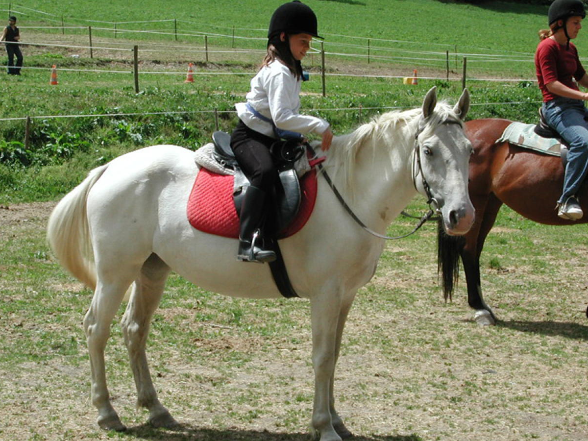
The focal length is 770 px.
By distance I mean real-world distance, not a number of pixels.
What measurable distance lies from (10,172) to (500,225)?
27.6ft

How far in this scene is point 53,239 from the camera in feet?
17.6

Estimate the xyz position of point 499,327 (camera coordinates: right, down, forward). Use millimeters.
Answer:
(2027, 1056, 7568)

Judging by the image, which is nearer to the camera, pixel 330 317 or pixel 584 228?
pixel 330 317

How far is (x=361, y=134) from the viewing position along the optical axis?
15.5 feet

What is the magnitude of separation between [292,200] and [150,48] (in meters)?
29.0

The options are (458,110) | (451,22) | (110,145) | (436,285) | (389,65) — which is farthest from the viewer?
(451,22)

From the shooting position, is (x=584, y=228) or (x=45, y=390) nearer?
(x=45, y=390)

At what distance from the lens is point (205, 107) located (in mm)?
17103

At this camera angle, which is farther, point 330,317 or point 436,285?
point 436,285

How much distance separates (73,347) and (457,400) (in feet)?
10.4

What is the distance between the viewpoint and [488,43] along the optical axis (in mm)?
47249

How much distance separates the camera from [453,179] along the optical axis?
14.2 ft

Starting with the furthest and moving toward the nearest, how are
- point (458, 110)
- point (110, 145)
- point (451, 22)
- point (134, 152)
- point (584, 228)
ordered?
point (451, 22)
point (110, 145)
point (584, 228)
point (134, 152)
point (458, 110)

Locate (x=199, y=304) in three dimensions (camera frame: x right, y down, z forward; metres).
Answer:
(-0.96, 0.85, 7.85)

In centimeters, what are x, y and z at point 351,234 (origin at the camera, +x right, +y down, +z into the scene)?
(34, 9, 460)

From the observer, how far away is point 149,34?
3745 cm

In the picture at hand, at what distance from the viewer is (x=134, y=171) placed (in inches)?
199

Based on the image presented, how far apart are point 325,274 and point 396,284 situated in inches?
177

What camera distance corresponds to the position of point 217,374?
6032 millimetres

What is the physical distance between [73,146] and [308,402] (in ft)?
33.6

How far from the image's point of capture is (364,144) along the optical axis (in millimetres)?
4766

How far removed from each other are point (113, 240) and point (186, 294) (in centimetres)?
330
